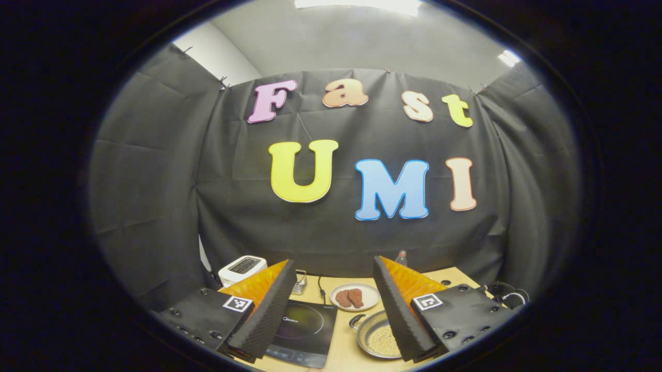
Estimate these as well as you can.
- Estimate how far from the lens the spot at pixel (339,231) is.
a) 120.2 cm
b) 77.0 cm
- b)
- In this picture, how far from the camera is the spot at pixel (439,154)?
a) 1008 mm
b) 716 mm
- b)
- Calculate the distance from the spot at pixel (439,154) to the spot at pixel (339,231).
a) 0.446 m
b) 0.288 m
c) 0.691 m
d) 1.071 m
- c)
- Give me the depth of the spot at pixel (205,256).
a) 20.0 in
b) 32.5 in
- b)
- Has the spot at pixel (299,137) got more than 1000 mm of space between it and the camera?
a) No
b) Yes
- a)
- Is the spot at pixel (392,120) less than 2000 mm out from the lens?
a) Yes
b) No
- a)
